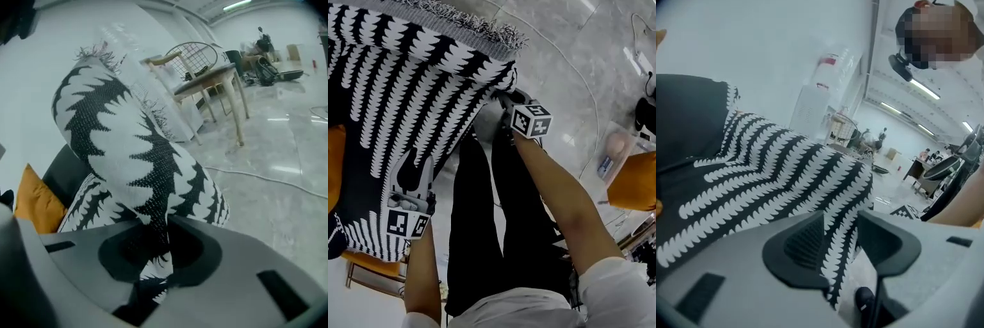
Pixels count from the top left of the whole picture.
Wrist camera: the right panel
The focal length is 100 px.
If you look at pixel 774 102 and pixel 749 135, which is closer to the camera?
pixel 749 135

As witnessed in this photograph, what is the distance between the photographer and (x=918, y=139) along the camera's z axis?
13.238 feet

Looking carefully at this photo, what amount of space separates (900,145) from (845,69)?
17.820 ft

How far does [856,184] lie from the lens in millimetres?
298

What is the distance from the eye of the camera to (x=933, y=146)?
147.25 inches

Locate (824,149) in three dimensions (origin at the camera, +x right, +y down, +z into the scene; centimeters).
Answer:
(1.5, -4.7, 33.9)

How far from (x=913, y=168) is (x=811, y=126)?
9.739 feet

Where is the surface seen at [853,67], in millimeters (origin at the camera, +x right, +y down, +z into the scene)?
(569, -1921, 1567)

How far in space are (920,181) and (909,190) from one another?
40.1 cm

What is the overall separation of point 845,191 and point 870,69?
4.29m

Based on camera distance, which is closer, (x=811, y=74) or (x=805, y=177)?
(x=805, y=177)

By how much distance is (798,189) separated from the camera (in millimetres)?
354

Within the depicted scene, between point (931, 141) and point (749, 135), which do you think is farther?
point (931, 141)

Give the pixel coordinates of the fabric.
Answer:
(773, 180)

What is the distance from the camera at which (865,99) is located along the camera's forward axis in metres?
4.70

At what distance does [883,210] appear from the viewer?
1036 millimetres

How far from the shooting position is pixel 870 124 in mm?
4849

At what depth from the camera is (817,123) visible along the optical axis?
90.2cm
